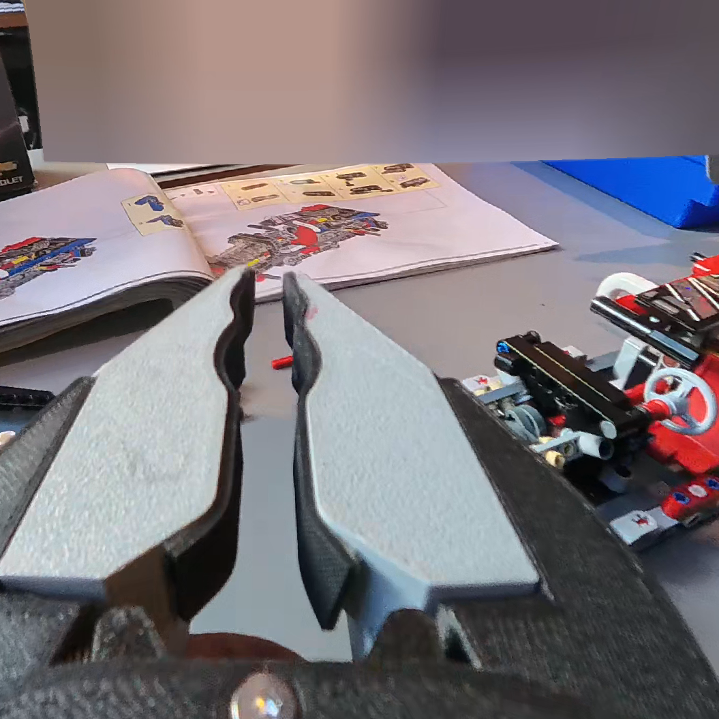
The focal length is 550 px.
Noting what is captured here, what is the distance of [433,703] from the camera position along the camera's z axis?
54mm

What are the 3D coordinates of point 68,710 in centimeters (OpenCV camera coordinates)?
(-2.7, 3.2, 4.8)

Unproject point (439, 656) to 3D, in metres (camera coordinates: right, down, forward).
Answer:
(0.007, 0.031, 0.062)

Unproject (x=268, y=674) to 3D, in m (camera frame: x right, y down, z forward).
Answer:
(-0.009, 0.030, 0.054)

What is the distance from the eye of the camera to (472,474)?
8.2 centimetres

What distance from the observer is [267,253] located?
363 millimetres

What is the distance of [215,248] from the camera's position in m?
0.37

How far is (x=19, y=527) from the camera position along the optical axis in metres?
0.07

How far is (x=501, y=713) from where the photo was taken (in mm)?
54

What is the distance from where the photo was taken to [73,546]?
64 millimetres

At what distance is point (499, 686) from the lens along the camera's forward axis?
57 millimetres

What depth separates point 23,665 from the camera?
5.3 cm
